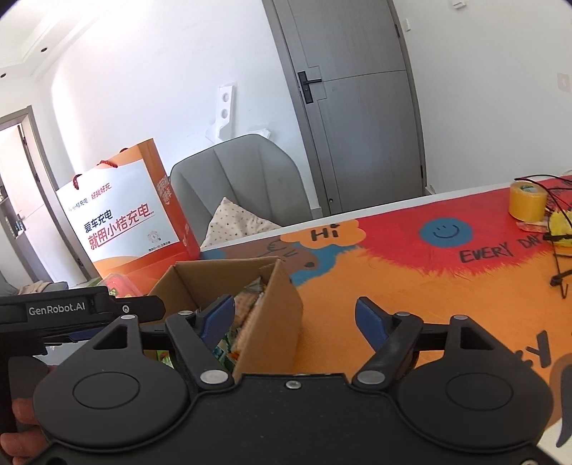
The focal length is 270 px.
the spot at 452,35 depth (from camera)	0.83 metres
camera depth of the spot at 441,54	1.01 metres
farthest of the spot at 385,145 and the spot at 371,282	the spot at 385,145
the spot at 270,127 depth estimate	1.77 metres
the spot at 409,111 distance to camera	1.65 metres
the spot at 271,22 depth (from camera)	1.38 metres
